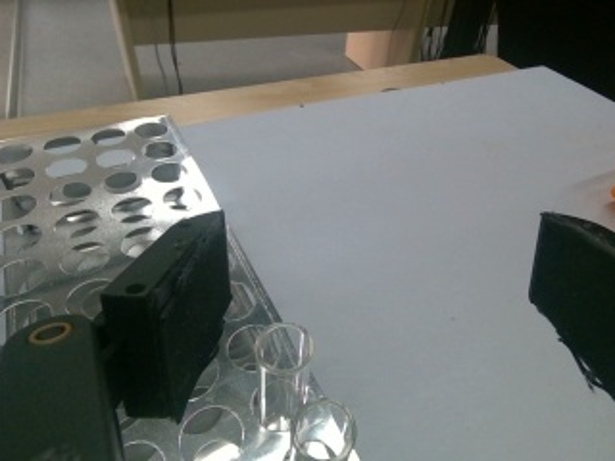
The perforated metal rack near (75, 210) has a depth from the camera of 20.3 cm.
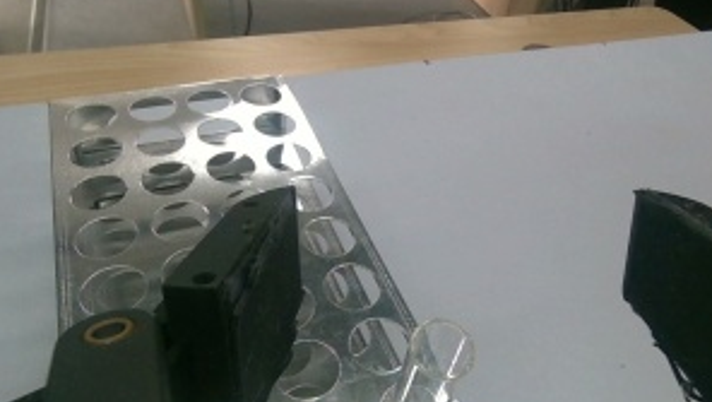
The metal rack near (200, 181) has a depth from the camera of 20.7 cm.
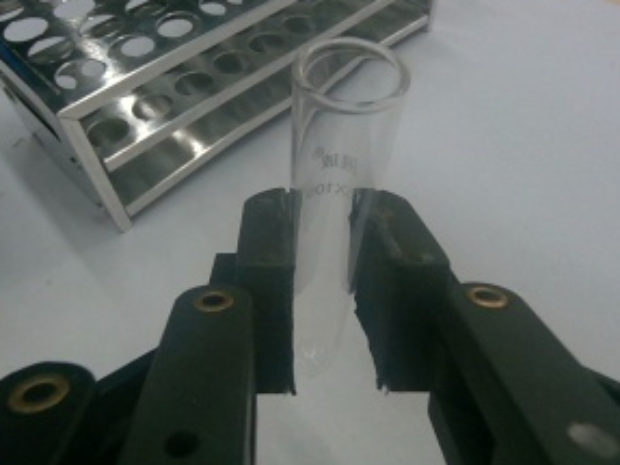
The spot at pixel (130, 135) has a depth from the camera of 19.8 cm.
